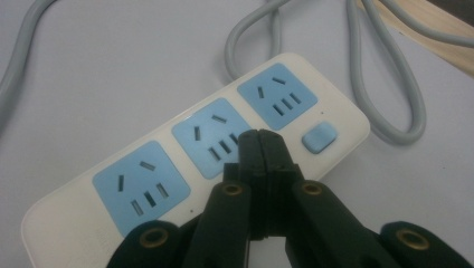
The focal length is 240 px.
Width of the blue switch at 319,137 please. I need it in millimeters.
11 millimetres
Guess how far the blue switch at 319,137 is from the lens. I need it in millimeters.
125 millimetres
